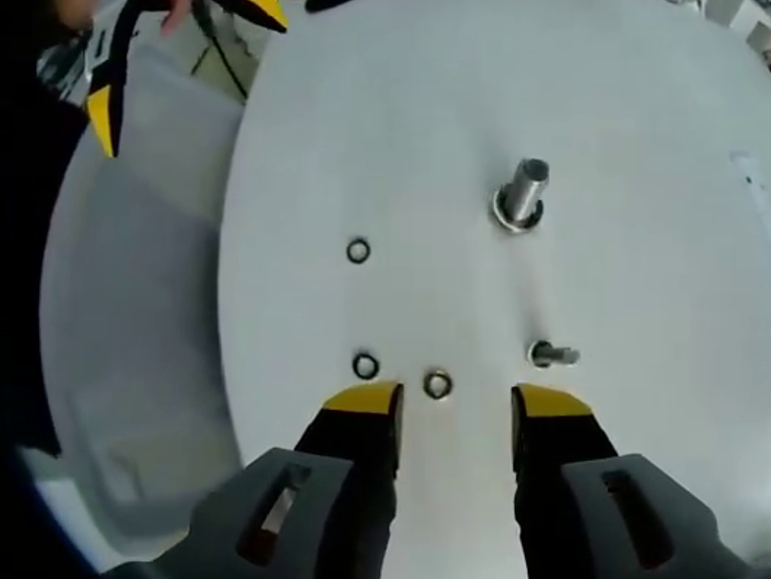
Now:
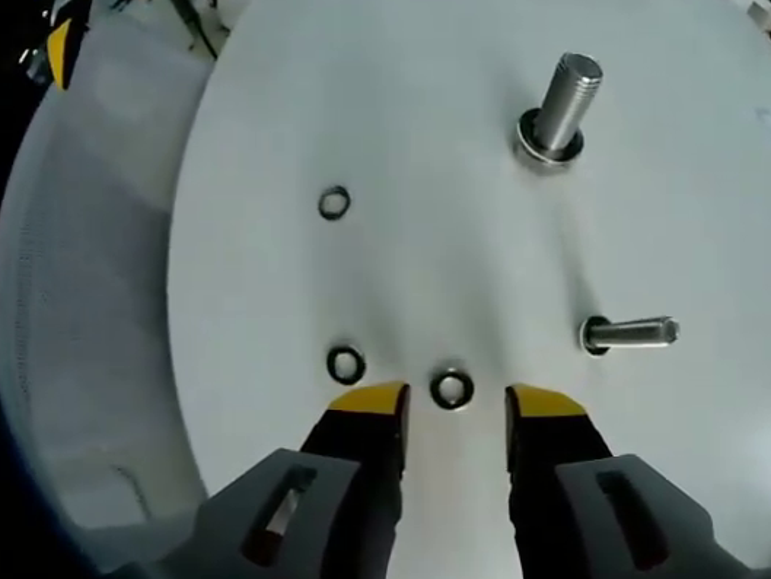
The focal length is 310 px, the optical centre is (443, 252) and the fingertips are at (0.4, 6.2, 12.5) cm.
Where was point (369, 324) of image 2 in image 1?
[384, 340]
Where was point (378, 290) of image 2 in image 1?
[390, 316]
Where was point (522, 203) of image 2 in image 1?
[495, 257]
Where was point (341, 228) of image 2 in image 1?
[363, 270]
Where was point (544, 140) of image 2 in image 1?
[511, 213]
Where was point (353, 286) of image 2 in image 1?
[372, 313]
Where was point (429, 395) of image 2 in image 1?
[422, 387]
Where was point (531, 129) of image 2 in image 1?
[502, 202]
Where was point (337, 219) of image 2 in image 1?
[360, 263]
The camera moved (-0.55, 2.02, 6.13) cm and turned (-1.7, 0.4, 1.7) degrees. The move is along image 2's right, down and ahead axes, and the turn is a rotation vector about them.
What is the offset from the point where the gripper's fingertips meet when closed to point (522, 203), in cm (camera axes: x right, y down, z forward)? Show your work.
In image 1: (495, 257)
Lens distortion: small
With the camera's turn undone = (495, 257) rotated by (1.7, -0.4, -1.7) degrees = (493, 246)
Disparity in y = 246 - 203 = 43 px
Pixels from centre = 246 - 252 = -6 px
Depth = (focal length * move down - pixels from centre * move ahead) / disparity = (310 * 2.02 - (-6) * 6.13) / 43 = (626.2 - (-36.78)) / 43 = 662.98 / 43 = 15.4 cm
Right of the camera = (x - centre x) * depth / focal length = (522 - 443) * 15.4 / 310 = 3.9 cm
Down from the camera = (y - centre y) * depth / focal length = (203 - 252) * 15.4 / 310 = -2.4 cm
Offset = (right, down, depth) - fingertips = (3.9, -2.4, 15.4) - (0.4, 6.2, 12.5) = (3.5, -8.6, 2.9) cm
Between the fingers? no
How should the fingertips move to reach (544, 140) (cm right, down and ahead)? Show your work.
In image 1: (511, 213)
Lens distortion: too large to triangulate
Depth ≈ 13.4 cm
Right of the camera ≈ 4.7 cm
Down from the camera ≈ -5.3 cm
Offset = (right, down, depth) - fingertips = (4.7, -5.3, 13.4) - (0.4, 6.2, 12.5) = (4.3, -11.5, 0.9) cm
Between the fingers? no
